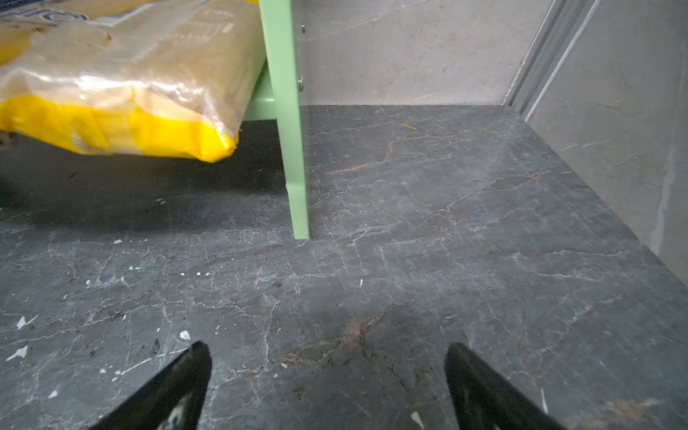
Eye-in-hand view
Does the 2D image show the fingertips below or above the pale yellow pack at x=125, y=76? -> The fingertips appear below the pale yellow pack at x=125, y=76 in the 2D image.
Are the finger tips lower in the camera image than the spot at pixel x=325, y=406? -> No.
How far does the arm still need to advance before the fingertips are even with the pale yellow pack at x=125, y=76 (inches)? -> The pale yellow pack at x=125, y=76 is 1.2 inches ahead.
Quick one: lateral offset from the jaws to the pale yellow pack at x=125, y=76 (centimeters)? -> Best guess: 6.7 centimeters left.
